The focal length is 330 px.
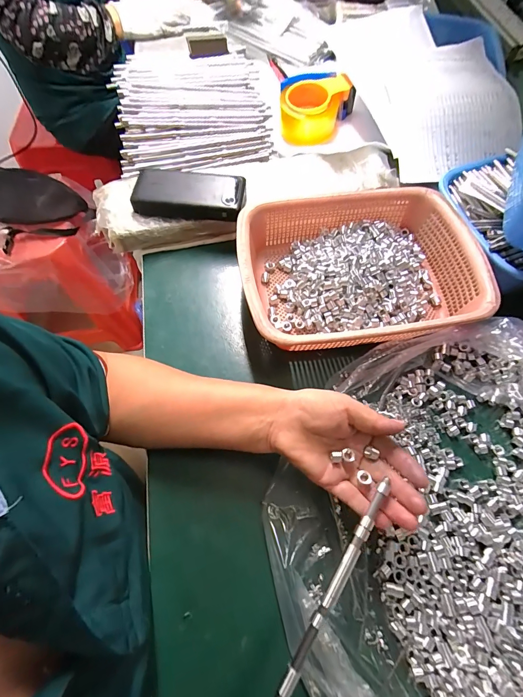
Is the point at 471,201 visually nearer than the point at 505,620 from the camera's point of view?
No

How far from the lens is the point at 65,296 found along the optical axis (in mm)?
909

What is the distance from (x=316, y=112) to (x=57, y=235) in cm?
66.0

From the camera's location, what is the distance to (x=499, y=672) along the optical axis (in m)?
0.285

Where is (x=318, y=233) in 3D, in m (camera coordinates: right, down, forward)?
(0.084, -0.170, 0.482)

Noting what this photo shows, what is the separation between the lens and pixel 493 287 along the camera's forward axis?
375mm

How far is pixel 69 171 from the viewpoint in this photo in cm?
97.6

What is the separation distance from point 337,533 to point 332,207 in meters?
0.402

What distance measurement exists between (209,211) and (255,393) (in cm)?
27.8

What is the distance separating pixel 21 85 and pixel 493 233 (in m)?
1.089

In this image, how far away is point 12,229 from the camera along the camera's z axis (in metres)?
0.788

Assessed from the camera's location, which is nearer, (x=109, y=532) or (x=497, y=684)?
(x=109, y=532)

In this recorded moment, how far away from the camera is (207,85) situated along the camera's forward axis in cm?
56.2

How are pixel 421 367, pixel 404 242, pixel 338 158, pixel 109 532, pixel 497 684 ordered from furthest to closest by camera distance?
pixel 338 158 → pixel 404 242 → pixel 421 367 → pixel 497 684 → pixel 109 532

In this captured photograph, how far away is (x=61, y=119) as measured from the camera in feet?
2.838

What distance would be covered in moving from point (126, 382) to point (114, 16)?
80.9 cm

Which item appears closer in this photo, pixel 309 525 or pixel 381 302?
pixel 309 525

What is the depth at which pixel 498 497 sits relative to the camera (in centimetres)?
34.9

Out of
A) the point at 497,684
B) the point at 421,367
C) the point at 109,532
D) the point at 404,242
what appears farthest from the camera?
the point at 404,242

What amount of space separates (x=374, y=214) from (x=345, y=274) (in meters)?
0.124

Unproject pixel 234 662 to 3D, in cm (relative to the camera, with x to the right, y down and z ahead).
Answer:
(-2.4, 28.4, 29.6)

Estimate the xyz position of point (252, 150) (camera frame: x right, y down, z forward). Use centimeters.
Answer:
(-1.4, -31.5, 52.1)

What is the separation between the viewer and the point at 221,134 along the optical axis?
0.523 metres
